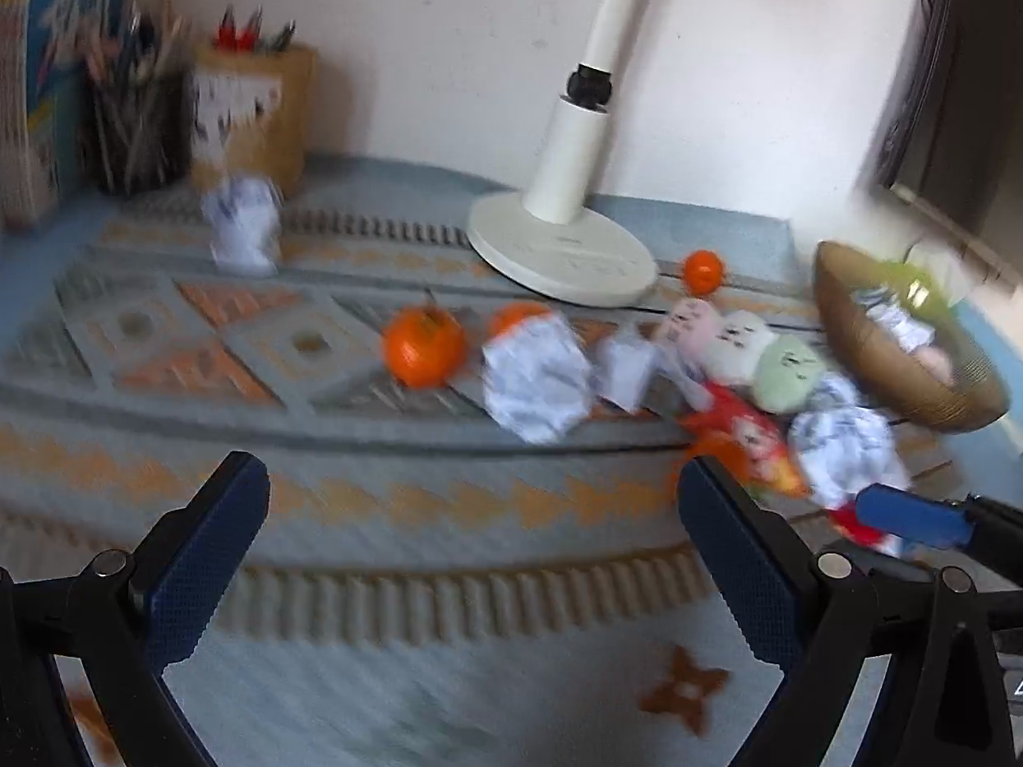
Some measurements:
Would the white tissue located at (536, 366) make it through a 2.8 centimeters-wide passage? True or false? False.
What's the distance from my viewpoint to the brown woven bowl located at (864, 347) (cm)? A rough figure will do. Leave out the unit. 31
